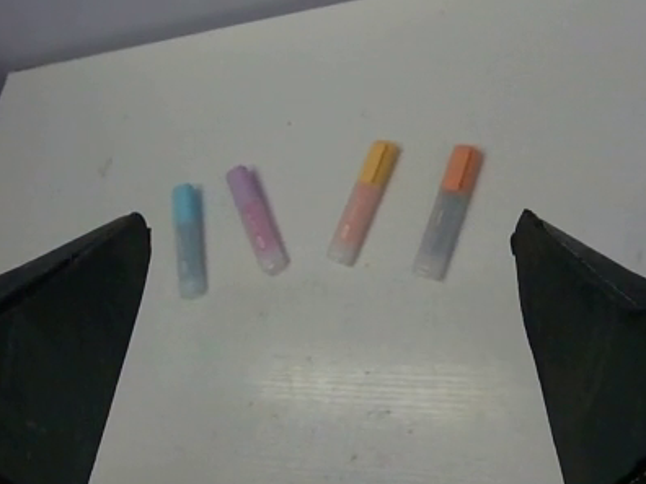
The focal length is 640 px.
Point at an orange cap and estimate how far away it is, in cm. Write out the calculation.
Position in the image: (465, 160)
Endpoints: (456, 191), (469, 146)
Apparent span = √((469 - 456)² + (191 - 146)²) = 47 px
Actual span ≈ 4.1 cm
Distance from the camera = focal length × actual span / apparent span = 640 × 4.1 / 47 = 55.8 cm
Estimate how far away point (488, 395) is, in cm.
46.7
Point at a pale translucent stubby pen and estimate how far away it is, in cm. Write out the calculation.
Position in the image: (354, 225)
Endpoints: (339, 260), (387, 143)
Apparent span = √((387 - 339)² + (260 - 143)²) = 126 px
Actual span ≈ 11.4 cm
Distance from the camera = focal length × actual span / apparent span = 640 × 11.4 / 126 = 57.9 cm
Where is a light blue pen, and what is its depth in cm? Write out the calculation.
Position in the image: (186, 209)
Endpoints: (185, 184), (194, 298)
Apparent span = √((194 - 185)² + (298 - 184)²) = 114 px
Actual span ≈ 11.8 cm
Distance from the camera = focal length × actual span / apparent span = 640 × 11.8 / 114 = 66.2 cm
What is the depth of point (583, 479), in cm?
10.5
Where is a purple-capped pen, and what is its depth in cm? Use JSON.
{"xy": [245, 188], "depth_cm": 62.6}
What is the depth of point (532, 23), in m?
0.594
